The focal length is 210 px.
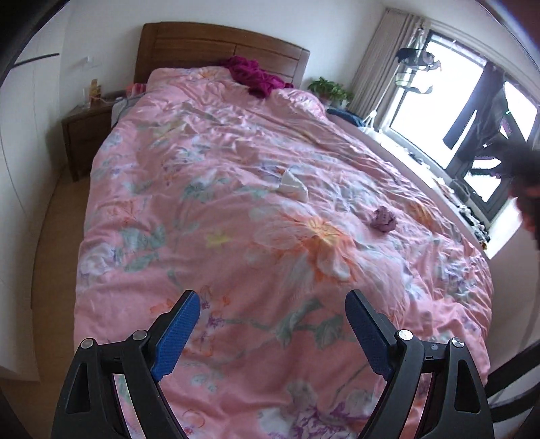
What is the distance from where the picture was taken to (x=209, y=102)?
2.980 ft

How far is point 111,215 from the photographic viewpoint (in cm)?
31.7

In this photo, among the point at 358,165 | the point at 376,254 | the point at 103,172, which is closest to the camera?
the point at 376,254

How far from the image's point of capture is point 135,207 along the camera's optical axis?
35.0 cm

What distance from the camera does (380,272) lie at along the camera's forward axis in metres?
0.279

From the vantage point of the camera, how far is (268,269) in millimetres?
272

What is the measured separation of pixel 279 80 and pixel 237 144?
0.999 metres

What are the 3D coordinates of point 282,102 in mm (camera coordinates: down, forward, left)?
(-759, 1028, -62)

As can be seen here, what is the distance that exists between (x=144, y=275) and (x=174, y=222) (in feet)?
0.395

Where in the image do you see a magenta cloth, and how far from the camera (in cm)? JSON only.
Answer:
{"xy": [253, 76], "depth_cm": 103.1}

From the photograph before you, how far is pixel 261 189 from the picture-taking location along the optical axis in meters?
0.390

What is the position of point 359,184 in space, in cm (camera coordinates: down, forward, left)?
(-15.5, 59.7, -27.3)

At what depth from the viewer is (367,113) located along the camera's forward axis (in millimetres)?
1872

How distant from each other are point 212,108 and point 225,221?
78.2 cm

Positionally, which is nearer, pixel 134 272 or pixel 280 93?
pixel 134 272

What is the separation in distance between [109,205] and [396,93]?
2.443 meters

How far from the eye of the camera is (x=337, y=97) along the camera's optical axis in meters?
1.711

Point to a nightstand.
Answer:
(86,132)

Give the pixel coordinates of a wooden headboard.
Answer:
[219, 47]

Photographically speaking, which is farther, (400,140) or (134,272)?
(400,140)

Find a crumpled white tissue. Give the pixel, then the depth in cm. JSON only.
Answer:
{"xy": [292, 184], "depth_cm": 40.3}

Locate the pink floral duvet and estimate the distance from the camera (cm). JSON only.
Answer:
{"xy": [236, 208], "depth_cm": 34.6}

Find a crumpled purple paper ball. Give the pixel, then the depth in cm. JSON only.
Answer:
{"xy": [383, 219], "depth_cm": 42.5}
